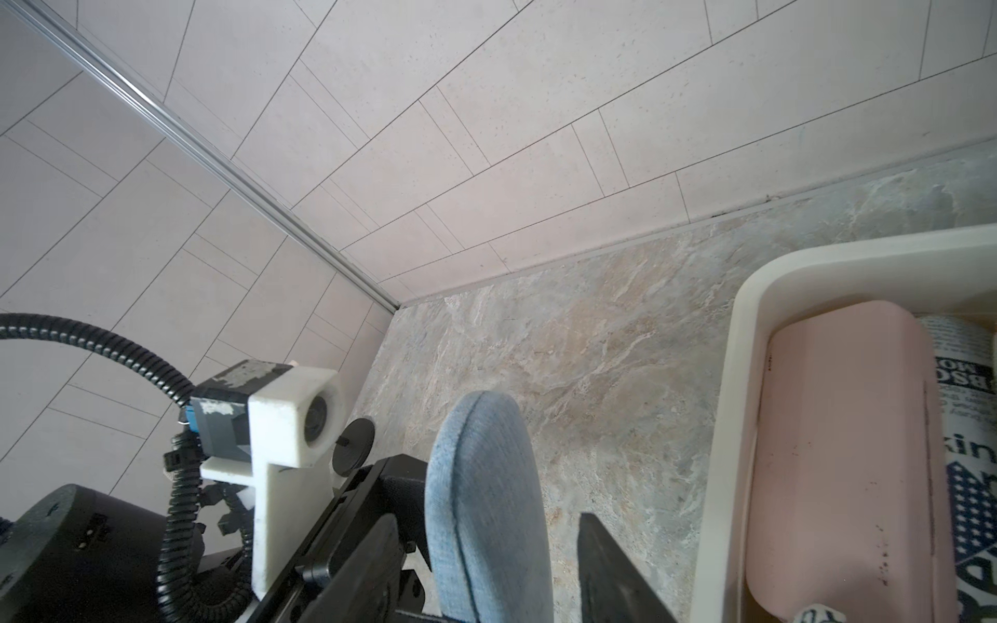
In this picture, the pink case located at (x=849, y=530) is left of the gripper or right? right
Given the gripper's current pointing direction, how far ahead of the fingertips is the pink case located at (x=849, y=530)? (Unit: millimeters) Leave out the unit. 44
